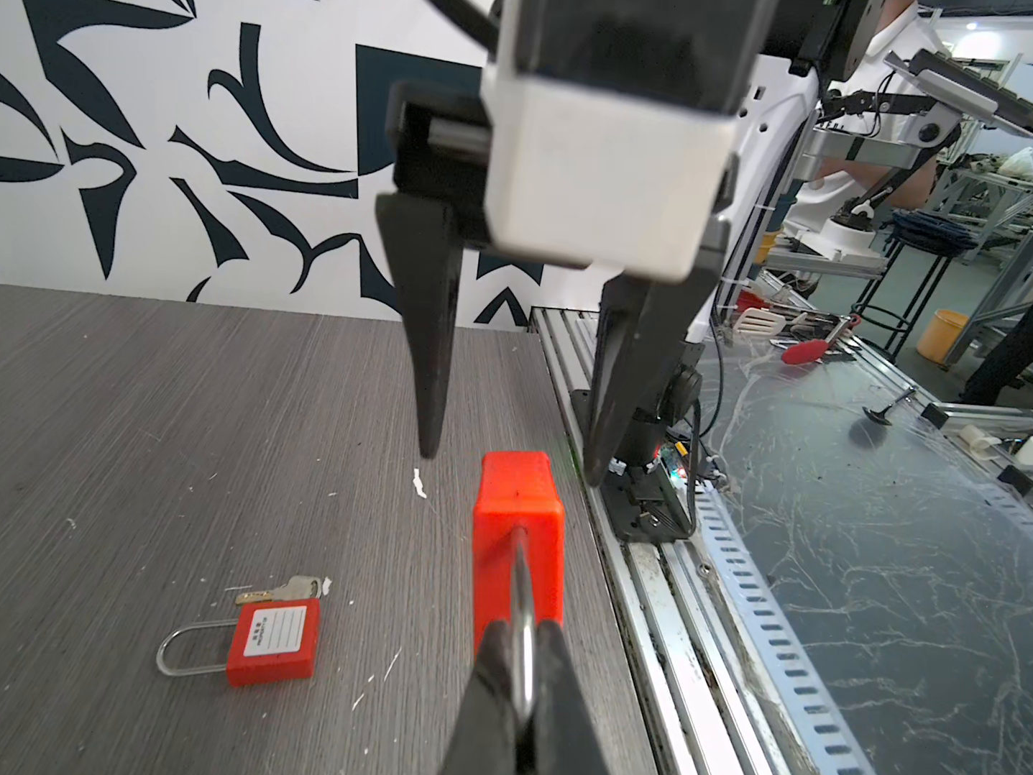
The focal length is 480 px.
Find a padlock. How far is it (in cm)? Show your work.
Position in the image: (277, 627)
Edge pixels: (156, 656), (317, 636)
Apparent size = sqrt((317 - 156)^2 + (656 - 636)^2) = 162 px
Real size ≈ 9.7 cm
Distance = focal length * real size / apparent size = 480 * 9.7 / 162 = 28.7 cm
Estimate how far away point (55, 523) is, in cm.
34.6
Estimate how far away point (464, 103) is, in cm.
13.3
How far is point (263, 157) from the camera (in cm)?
59.4
